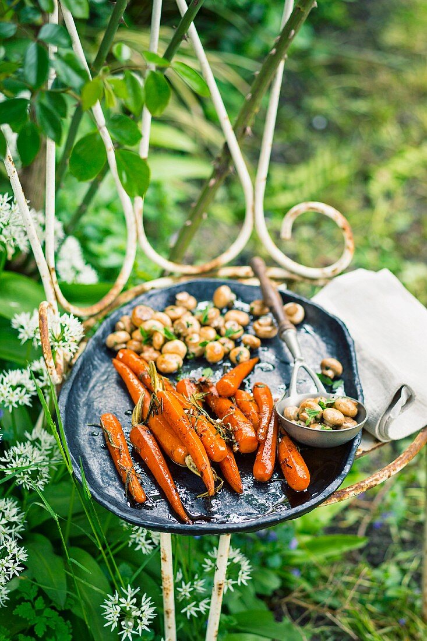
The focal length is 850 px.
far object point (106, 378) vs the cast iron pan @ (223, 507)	Point (106, 378)
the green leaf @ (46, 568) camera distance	100.1 centimeters
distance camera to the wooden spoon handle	111.6 centimeters
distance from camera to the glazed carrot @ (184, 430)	90.8 centimeters
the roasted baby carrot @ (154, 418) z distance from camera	94.4 centimeters
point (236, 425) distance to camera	93.9 centimeters
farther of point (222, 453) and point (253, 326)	Point (253, 326)
